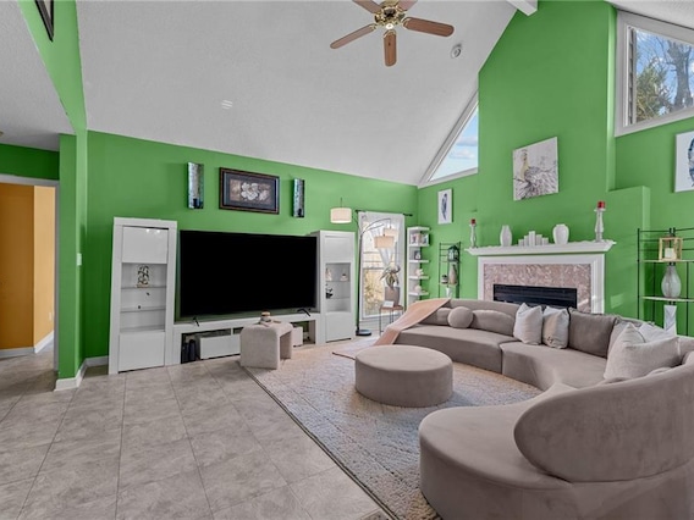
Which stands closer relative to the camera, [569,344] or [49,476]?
[49,476]

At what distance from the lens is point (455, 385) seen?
3520 mm

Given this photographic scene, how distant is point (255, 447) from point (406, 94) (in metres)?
5.04

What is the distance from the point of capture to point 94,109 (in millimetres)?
4005

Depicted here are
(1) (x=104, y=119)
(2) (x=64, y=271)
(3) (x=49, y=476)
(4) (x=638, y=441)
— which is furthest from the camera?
(1) (x=104, y=119)

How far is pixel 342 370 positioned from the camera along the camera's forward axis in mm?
3987

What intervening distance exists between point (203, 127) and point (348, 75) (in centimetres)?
208

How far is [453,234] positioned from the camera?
253 inches

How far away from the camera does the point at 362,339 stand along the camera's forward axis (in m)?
5.65

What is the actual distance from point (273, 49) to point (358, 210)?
2930 millimetres

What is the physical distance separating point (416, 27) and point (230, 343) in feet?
13.4

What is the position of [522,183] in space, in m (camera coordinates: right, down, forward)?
(2.48, -1.09, 5.18)

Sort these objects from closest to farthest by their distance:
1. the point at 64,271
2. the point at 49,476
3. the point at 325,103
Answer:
1. the point at 49,476
2. the point at 64,271
3. the point at 325,103

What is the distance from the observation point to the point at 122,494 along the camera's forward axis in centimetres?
185

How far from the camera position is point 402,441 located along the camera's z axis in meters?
2.45

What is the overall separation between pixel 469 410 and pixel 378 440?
2.31 ft

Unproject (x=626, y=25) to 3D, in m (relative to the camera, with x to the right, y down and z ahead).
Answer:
(3.30, -2.79, 4.38)

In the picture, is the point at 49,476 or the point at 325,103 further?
the point at 325,103

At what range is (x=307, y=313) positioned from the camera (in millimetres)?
5328

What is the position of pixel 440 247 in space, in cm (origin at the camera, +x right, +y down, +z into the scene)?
(171, -24, 667)

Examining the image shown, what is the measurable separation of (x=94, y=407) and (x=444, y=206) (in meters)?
5.82

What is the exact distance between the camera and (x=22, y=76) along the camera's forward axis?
221cm
